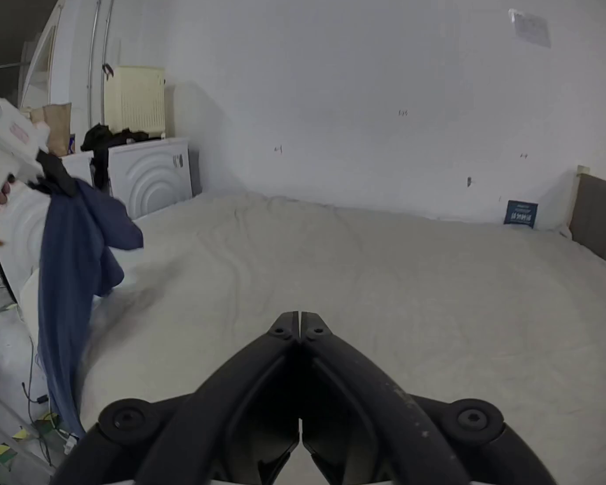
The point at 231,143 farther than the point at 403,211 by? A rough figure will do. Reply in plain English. The range offset of the point at 231,143 beyond the point at 403,211 is 245mm.
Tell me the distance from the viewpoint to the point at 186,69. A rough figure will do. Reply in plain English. Measured from the camera, the point at 186,69 is 1279mm away.
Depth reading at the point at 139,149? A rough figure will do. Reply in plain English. The camera is separated from the point at 139,149 by 1046mm.
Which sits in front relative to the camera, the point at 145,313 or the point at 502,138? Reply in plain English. Measured from the camera, the closer of the point at 145,313 and the point at 502,138 is the point at 145,313.
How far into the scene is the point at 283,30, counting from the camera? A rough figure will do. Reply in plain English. The point at 283,30 has a depth from the camera of 963mm.
